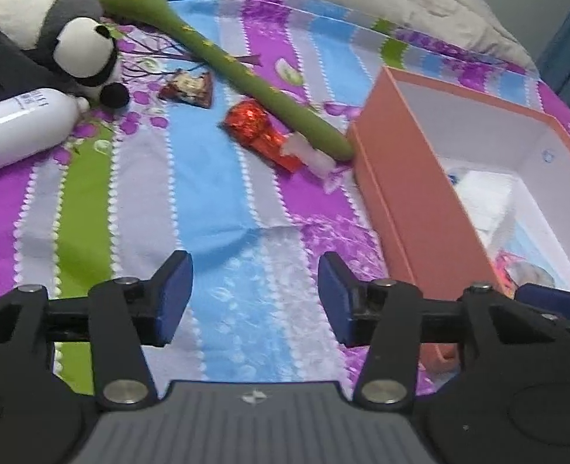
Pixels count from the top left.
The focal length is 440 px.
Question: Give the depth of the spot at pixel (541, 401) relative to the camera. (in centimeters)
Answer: 6 centimeters

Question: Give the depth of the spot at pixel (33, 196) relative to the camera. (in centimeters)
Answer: 35 centimeters

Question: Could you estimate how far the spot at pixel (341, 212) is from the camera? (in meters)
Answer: 0.47 meters

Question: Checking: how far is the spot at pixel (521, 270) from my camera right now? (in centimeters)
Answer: 48 centimeters

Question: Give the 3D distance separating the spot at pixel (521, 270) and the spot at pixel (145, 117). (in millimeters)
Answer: 477 millimeters

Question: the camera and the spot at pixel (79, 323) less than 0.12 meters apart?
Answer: yes

